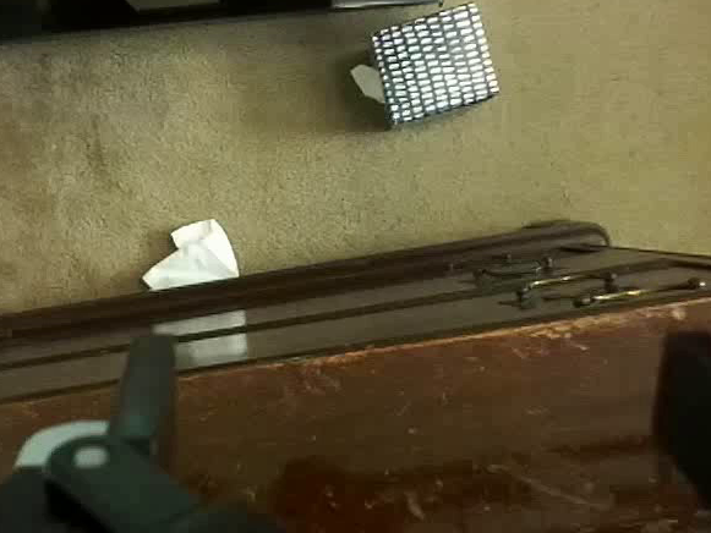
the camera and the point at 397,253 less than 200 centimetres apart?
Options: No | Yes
Yes
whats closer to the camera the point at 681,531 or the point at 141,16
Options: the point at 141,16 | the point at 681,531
the point at 681,531
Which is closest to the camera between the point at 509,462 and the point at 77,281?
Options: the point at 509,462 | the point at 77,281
the point at 509,462
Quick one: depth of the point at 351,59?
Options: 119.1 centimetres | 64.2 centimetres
119.1 centimetres
